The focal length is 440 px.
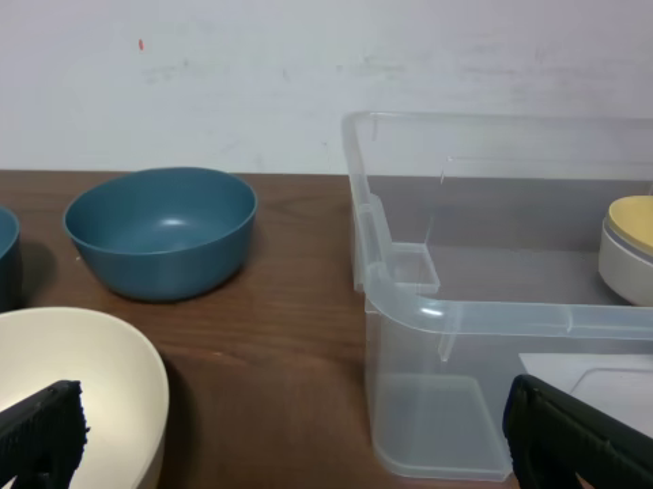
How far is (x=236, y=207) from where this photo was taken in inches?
16.84

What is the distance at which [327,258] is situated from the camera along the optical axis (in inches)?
17.13

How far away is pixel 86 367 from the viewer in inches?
10.13

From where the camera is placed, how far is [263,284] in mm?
395

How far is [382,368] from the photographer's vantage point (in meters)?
0.206

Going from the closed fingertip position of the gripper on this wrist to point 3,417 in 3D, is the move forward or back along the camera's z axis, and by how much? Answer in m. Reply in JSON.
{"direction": "back", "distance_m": 0.026}

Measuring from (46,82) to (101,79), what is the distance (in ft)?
0.239

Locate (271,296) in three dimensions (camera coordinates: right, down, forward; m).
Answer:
(-0.048, 0.045, 0.380)

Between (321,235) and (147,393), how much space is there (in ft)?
0.897

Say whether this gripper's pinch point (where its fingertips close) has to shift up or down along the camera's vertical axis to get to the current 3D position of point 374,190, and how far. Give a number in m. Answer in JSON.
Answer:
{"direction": "up", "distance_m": 0.084}

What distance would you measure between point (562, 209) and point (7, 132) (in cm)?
67.9

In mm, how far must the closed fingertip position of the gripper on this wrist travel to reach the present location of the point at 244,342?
246

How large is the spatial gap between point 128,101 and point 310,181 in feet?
0.847

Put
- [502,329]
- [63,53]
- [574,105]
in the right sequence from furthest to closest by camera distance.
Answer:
1. [574,105]
2. [63,53]
3. [502,329]

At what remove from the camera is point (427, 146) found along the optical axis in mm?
398

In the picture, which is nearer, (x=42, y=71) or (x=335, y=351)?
(x=335, y=351)

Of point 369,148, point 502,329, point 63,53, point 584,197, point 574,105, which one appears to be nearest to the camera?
point 502,329

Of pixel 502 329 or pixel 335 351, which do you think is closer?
pixel 502 329

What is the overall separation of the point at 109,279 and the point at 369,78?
385 millimetres

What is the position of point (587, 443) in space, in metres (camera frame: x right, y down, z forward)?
(0.040, 0.031, 0.072)

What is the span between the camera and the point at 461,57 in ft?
1.774

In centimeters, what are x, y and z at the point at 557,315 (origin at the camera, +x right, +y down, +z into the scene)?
(8.8, 2.7, 17.7)

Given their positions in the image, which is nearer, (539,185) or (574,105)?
(539,185)

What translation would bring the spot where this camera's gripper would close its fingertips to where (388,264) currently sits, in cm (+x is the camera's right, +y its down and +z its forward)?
(3.6, -2.5, 10.0)

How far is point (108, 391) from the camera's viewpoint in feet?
0.837

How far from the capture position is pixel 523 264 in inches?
17.14

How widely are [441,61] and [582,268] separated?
0.284m
